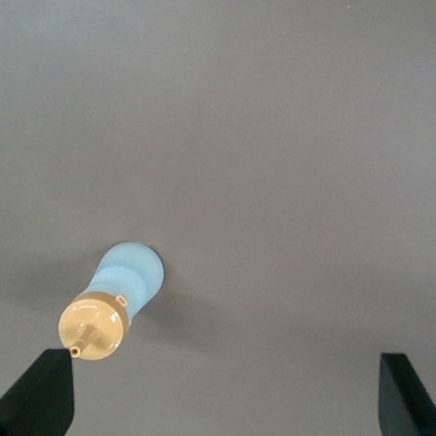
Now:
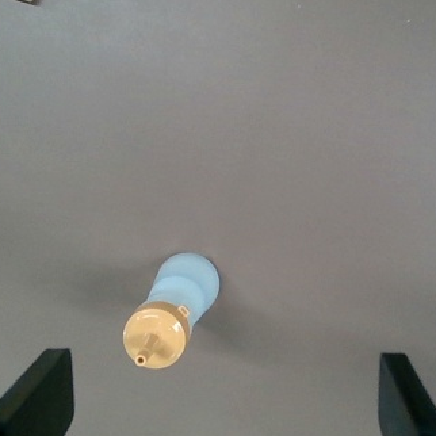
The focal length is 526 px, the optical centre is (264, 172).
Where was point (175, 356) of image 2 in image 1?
[112, 347]
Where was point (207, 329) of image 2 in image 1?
[152, 319]
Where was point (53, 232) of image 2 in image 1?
out of view
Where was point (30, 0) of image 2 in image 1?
out of view
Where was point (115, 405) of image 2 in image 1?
hidden
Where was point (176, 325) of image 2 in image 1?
[114, 315]
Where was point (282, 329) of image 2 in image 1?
[228, 317]
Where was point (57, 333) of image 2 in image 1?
out of view
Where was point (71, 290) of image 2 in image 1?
[9, 284]
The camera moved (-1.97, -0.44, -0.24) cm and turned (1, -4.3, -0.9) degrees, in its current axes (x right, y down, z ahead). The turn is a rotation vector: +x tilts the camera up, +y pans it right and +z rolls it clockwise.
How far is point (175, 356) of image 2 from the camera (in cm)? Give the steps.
Match in image 1: (112, 347)
Lens distortion: small
Corrected for the turn = (112, 347) rotated by (-1, 4.3, 0.9) degrees = (150, 352)
Shift in x = 150 − 175 = -25 px
Pixels from centre = 150 − 264 = -114 px
Depth = (focal length × move right − pixels from centre × move ahead) / shift = (526 × (-1.97) − (-114) × (-0.24)) / (-25) = (-1036.22 − 27.36) / (-25) = -1063.58 / (-25) = 42.5 cm
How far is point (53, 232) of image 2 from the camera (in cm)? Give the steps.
Match in image 1: out of view, so can't triangulate
Depth ≈ 59.3 cm
